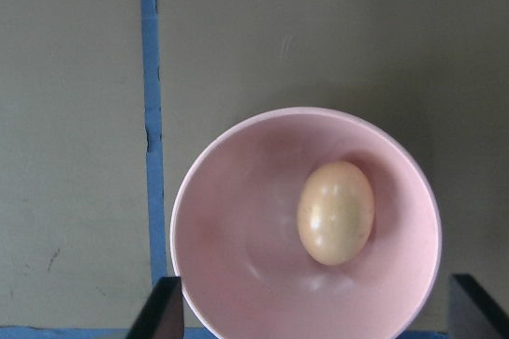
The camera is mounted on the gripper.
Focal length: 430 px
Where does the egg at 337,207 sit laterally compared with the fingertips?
1.9 centimeters to the right

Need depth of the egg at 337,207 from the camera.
about 22.9 centimeters

